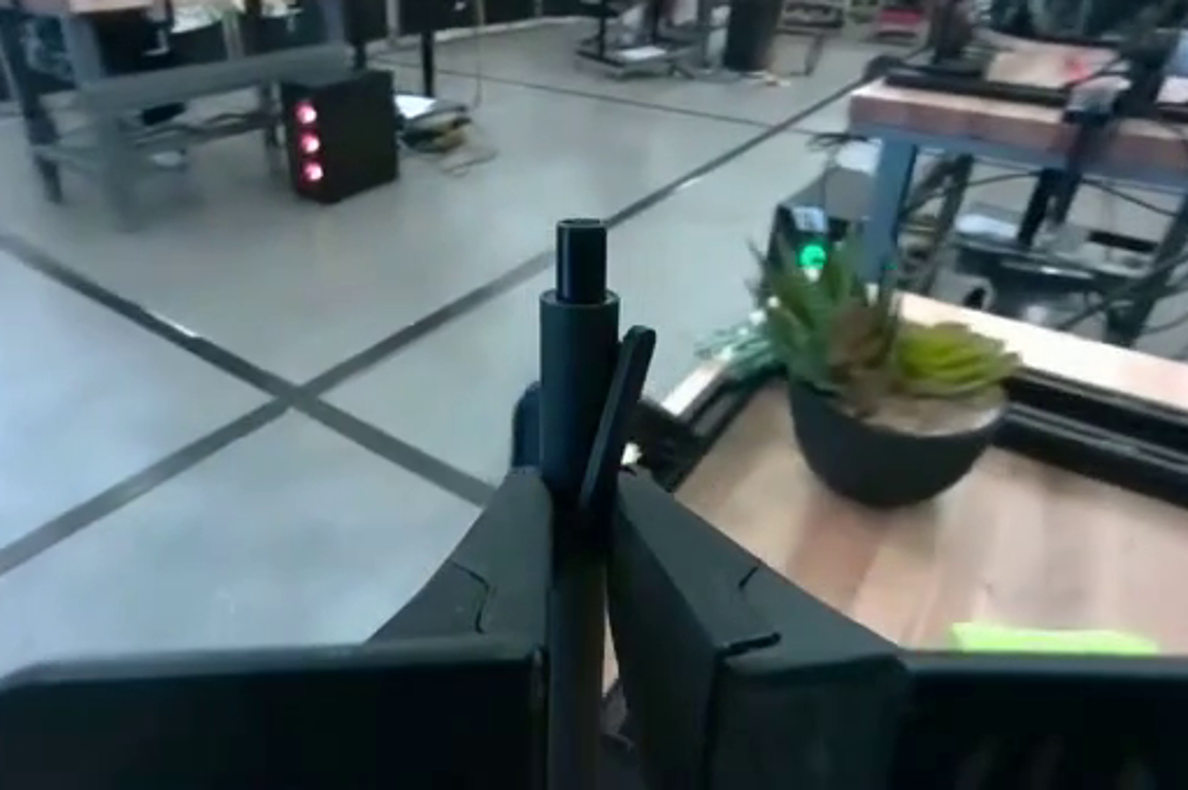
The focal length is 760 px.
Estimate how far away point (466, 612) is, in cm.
6.5
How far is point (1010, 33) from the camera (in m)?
1.385
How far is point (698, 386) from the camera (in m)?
0.450
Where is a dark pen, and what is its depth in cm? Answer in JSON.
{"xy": [580, 372], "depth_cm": 10.0}
